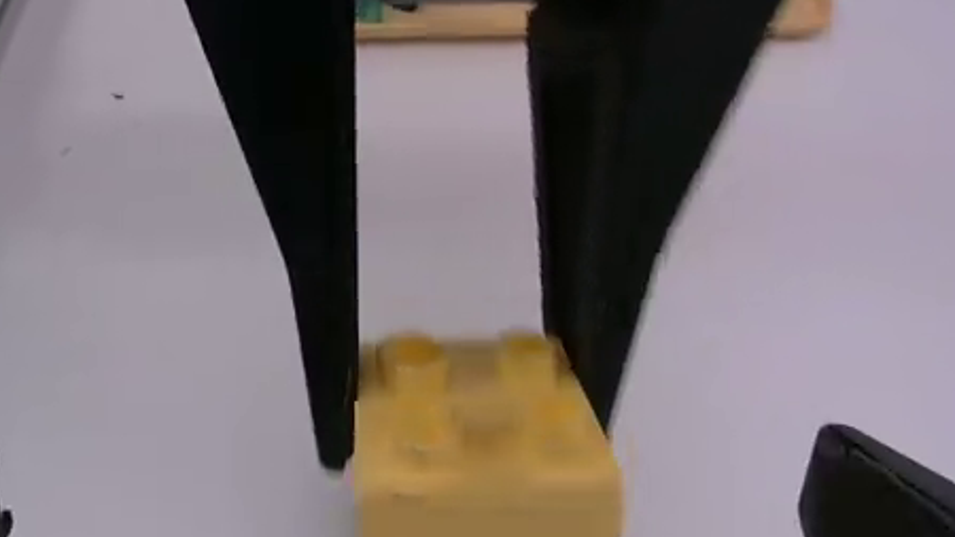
(1) What is the distance that the fingertips are from the yellow block at pixel x=484, y=470? Use centimeters.
Solution: Something like 1.1 centimetres.
